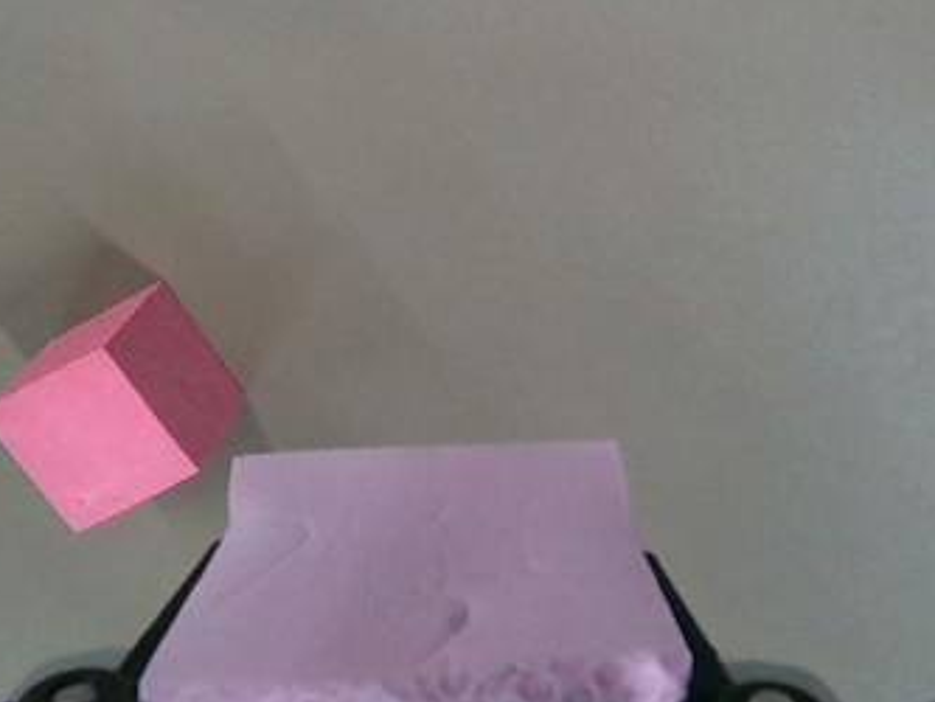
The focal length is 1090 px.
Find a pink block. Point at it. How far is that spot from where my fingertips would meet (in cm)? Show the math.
Where the fingertips would meet: pixel (434, 636), depth ≈ 16.4 cm
Pink block: pixel (130, 397), depth ≈ 38.8 cm
Ahead = object depth − fingertip depth = 38.8 − 16.4 = 22.4 cm
Right of the fingertips ≈ -12.3 cm
Down from the fingertips ≈ -0.1 cm
Distance = √(ahead² + right² + down²) = √(22.4² + (-12.3)² + (-0.1)²) = 25.6 cm
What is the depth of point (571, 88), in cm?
40.2
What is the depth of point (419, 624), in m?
0.13
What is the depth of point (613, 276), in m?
0.42
